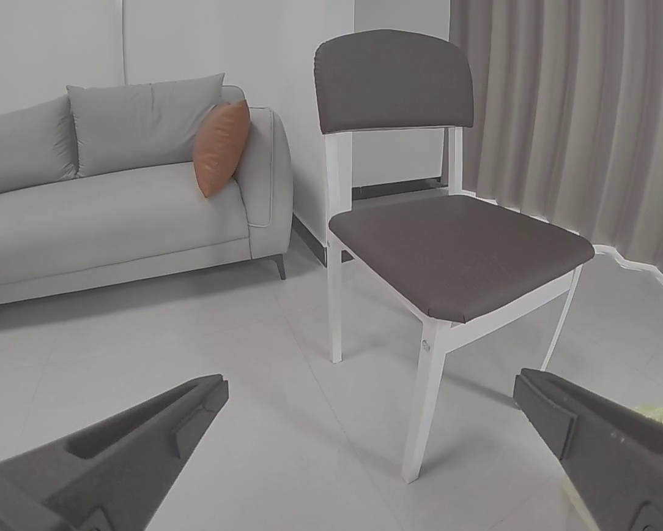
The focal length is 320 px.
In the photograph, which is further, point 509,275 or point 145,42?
point 145,42

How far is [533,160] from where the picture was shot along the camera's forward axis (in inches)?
58.83

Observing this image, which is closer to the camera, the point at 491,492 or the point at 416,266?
the point at 416,266

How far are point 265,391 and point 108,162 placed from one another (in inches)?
47.12

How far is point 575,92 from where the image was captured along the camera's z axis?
3.732ft

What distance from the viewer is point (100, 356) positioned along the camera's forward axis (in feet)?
2.81

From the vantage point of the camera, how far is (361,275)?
126.5 cm

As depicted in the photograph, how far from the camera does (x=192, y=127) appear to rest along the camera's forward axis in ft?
4.22

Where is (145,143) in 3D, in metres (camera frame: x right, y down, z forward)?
(-0.839, -0.514, 1.237)

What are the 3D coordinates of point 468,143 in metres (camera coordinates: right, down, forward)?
(0.924, -0.813, 1.909)

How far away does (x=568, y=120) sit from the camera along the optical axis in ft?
4.08

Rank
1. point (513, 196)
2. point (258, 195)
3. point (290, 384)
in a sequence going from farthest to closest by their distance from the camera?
point (513, 196) → point (258, 195) → point (290, 384)

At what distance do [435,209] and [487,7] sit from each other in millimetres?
1795

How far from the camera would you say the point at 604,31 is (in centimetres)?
91.7

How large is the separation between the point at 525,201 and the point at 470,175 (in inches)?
19.46

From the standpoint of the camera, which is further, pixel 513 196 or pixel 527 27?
pixel 513 196

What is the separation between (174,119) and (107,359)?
101.4 centimetres

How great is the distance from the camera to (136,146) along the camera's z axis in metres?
1.23

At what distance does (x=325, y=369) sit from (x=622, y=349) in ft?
3.05

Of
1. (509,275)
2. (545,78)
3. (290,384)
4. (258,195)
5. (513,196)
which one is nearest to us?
(509,275)

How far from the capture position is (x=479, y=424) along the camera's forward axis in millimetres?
656

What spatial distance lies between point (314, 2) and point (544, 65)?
1223 mm

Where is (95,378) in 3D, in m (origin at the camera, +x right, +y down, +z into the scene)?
(-0.669, 0.337, 0.777)
